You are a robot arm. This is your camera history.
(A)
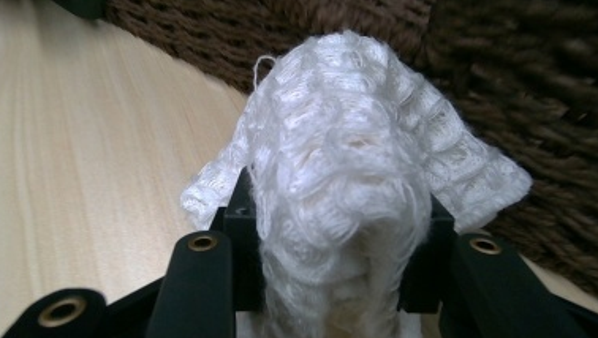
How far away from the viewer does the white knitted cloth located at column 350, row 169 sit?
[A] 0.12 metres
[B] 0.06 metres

[B]

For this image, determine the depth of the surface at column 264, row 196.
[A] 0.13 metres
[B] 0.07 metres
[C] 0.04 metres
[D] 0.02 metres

[B]

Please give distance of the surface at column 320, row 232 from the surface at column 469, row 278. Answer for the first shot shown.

0.03 metres

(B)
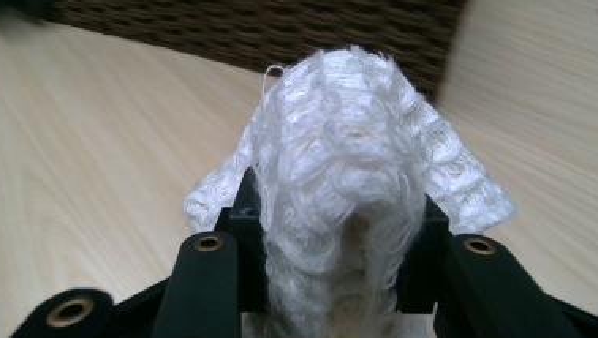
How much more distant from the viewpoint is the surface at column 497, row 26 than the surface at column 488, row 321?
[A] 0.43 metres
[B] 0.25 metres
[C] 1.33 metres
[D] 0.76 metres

[B]

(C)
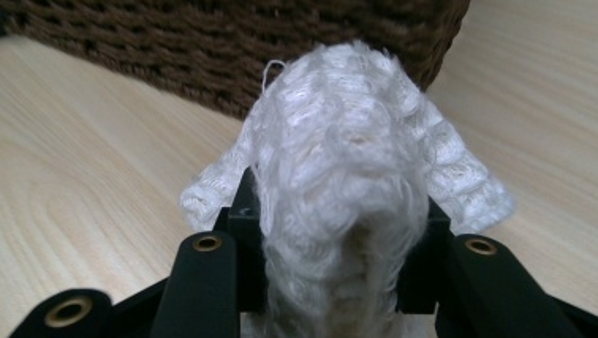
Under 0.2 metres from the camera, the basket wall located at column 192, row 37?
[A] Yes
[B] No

[A]

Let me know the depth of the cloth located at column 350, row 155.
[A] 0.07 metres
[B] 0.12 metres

[A]

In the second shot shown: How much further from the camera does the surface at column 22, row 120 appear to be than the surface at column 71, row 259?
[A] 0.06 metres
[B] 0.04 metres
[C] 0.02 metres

[A]

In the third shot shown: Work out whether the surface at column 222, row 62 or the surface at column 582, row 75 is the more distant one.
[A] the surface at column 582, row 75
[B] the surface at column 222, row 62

[A]

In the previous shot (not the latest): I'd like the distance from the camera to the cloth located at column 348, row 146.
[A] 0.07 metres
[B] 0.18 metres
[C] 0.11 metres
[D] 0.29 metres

[A]

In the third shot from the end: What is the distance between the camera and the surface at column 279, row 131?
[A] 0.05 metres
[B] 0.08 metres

[B]

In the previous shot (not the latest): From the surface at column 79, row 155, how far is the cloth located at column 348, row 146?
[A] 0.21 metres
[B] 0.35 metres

[A]

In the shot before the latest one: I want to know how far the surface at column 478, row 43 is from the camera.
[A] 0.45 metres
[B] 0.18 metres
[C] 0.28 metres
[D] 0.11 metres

[C]

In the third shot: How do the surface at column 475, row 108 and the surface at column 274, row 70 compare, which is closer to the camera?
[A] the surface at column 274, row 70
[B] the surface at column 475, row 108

[A]

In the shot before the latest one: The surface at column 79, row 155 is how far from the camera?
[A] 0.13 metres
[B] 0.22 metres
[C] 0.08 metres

[B]

